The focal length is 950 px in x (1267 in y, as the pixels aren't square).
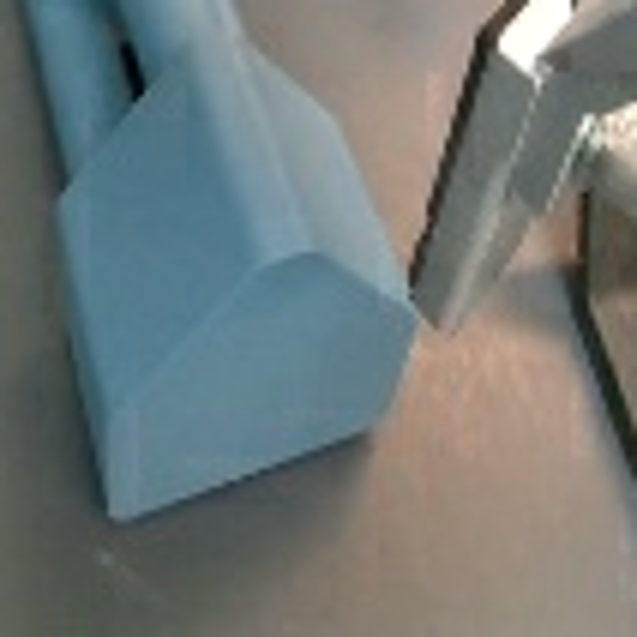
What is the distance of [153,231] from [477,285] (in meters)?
0.064

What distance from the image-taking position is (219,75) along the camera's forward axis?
0.169 metres

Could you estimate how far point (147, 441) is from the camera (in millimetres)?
176

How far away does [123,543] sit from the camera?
194mm

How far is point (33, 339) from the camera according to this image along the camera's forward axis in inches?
8.18

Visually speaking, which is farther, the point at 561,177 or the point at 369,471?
the point at 369,471

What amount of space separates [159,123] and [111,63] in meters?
0.051

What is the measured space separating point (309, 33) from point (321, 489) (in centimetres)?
10.1

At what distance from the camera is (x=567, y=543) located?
0.215 meters

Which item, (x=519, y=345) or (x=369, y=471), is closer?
(x=369, y=471)

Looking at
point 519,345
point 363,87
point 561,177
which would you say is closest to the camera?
point 561,177

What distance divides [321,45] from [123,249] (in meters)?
0.105

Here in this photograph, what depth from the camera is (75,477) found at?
0.198 meters

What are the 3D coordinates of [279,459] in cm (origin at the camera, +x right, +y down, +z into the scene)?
(-0.9, 2.2, 20.2)

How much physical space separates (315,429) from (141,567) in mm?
42

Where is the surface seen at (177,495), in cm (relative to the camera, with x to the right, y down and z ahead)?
(-2.9, 2.7, 19.5)

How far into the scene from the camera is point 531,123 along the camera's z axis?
4.32 inches

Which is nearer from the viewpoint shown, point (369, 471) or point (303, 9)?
point (369, 471)

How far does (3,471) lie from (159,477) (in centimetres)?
3.6

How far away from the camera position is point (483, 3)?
276 mm

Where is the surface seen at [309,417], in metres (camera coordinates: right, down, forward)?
(-0.002, 0.015, 0.195)

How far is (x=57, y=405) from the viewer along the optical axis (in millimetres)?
203

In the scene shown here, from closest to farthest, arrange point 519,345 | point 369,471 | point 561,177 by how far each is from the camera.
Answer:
point 561,177
point 369,471
point 519,345
